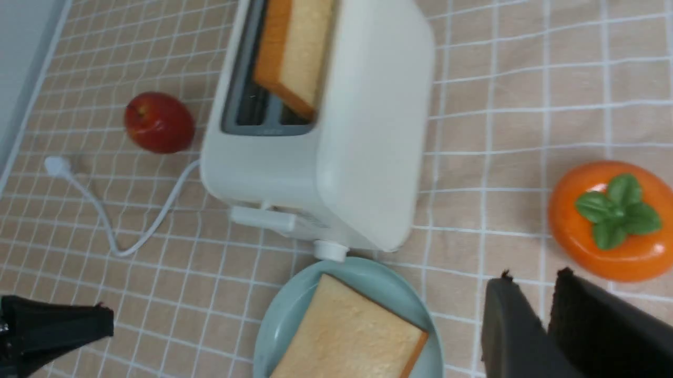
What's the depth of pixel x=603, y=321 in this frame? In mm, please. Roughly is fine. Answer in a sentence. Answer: Relative to the camera, pixel x=603, y=321 sits at a depth of 89 mm.
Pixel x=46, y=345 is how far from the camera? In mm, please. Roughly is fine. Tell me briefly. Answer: The camera sees pixel x=46, y=345 at a depth of 345 mm.
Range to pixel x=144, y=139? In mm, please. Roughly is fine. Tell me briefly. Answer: Pixel x=144, y=139 appears at a camera distance of 595 mm.
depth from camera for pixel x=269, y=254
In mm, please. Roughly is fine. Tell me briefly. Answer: Looking through the camera, pixel x=269, y=254 is about 523 mm away.
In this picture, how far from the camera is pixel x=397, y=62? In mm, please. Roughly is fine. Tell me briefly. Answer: The camera is separated from pixel x=397, y=62 by 387 mm.
